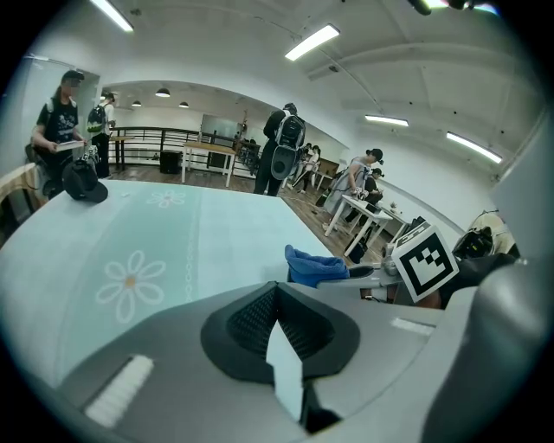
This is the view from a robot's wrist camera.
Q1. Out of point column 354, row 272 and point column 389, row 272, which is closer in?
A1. point column 389, row 272

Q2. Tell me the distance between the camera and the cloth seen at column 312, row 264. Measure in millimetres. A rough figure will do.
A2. 195

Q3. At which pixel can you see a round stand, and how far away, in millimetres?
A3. no round stand in this image

